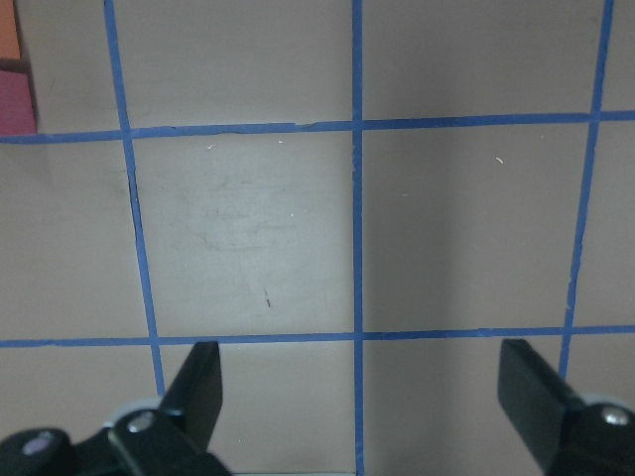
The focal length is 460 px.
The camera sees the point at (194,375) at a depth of 121mm.
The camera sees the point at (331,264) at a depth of 516mm.
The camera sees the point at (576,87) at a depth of 460mm.
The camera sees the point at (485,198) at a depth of 493mm.
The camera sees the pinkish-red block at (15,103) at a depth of 449mm.
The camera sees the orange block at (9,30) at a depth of 450mm.
